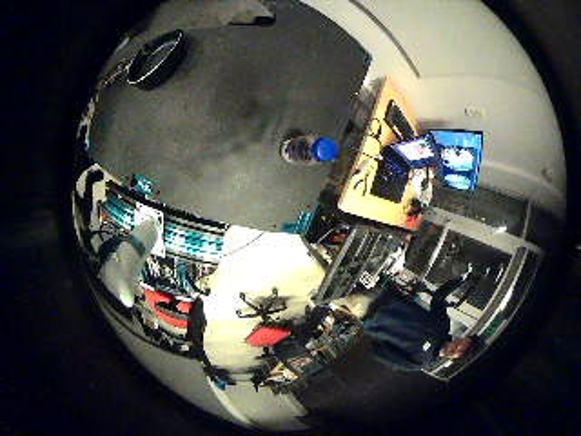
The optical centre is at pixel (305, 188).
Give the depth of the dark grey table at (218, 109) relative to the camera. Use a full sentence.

Measured from the camera, the dark grey table at (218, 109) is 27.8 centimeters away.

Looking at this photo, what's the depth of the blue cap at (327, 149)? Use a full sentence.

Seen from the camera, the blue cap at (327, 149) lies at a depth of 22.9 centimeters.

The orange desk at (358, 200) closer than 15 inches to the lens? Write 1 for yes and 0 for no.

0

